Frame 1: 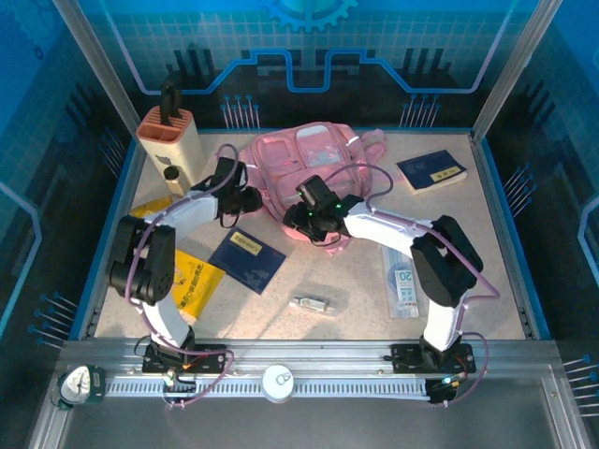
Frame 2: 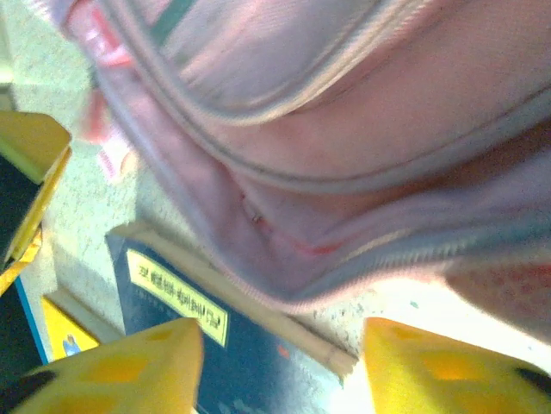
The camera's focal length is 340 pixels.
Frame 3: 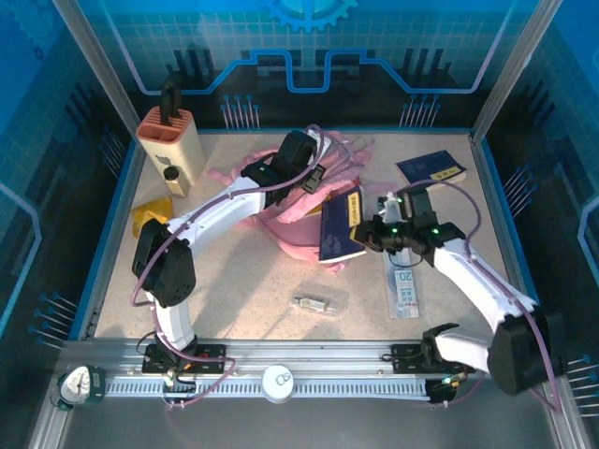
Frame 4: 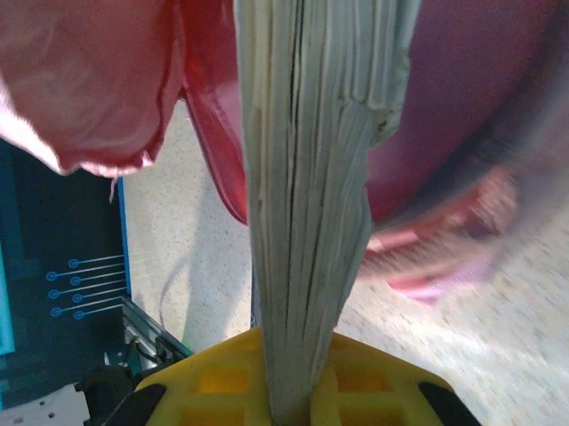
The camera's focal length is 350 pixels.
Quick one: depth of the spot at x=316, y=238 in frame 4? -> roughly 59 millimetres
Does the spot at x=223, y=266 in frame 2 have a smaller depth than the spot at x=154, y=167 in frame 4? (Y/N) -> Y
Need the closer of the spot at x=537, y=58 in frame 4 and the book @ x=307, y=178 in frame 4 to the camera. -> the book @ x=307, y=178 in frame 4
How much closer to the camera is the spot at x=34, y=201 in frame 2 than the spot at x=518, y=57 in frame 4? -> 40 millimetres
